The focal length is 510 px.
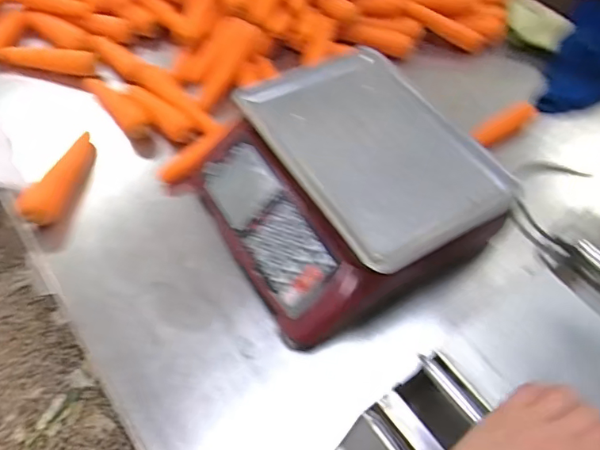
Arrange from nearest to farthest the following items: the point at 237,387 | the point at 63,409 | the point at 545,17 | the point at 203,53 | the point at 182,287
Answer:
1. the point at 237,387
2. the point at 182,287
3. the point at 203,53
4. the point at 545,17
5. the point at 63,409

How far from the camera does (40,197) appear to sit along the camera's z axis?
70.2cm

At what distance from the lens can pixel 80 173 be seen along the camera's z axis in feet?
2.437

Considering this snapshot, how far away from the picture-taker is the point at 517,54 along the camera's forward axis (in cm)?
94.5

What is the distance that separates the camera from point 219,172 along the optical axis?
2.332 feet

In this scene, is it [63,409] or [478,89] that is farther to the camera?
[63,409]

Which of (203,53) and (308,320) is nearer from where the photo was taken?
(308,320)

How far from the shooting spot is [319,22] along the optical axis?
904mm

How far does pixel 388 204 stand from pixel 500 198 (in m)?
0.130

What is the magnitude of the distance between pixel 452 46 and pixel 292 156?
0.510 m

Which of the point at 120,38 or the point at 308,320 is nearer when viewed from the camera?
the point at 308,320

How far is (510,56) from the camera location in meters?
0.947

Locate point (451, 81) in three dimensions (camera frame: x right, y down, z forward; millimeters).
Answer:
(269, -254, 901)

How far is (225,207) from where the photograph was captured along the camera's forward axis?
694 millimetres

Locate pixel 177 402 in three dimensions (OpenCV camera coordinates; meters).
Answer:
(-0.142, 0.204, 0.584)

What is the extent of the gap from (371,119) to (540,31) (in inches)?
18.21

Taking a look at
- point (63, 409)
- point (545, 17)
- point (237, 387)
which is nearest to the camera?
point (237, 387)

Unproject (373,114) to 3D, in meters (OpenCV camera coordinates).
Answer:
(0.105, -0.158, 0.723)

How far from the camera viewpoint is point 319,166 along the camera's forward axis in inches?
26.48

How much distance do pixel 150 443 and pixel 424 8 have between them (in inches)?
32.76

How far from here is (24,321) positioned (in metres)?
1.489

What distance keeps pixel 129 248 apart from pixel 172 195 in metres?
0.106

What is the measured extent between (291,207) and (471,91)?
1.440ft
